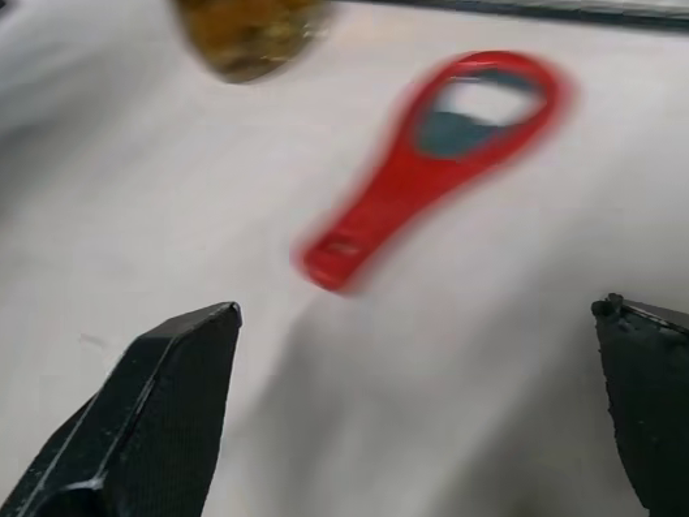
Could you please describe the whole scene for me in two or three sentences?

A red bottle opener lies on a pale, whitish surface, and the picture is somewhat blurred. A shiny amber-brown object is partly visible at the top edge. Two dark gripper fingers reach in from the lower left and the right.

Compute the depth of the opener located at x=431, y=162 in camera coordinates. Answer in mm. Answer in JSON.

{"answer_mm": 139}

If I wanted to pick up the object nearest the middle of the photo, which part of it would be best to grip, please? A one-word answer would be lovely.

Handle

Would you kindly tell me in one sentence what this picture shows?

It shows a red bottle opener on a whitish surface in front of two dark gripper fingers, with part of an amber-brown object at the top.

